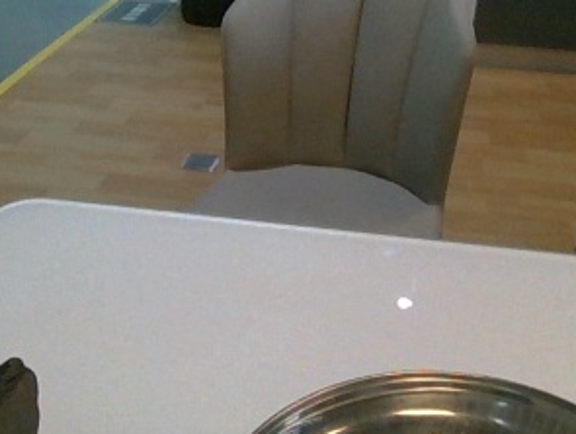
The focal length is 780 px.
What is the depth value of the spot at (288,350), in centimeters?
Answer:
About 65.5 centimeters.
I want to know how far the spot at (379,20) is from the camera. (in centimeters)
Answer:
Looks like 137.8 centimeters.
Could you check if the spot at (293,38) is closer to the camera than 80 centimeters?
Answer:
No.
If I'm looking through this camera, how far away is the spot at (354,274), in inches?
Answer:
It's 29.8 inches away.
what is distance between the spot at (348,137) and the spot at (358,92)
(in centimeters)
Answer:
It comes to 9.6 centimeters.
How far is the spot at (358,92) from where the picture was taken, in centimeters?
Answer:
It's about 145.1 centimeters away.
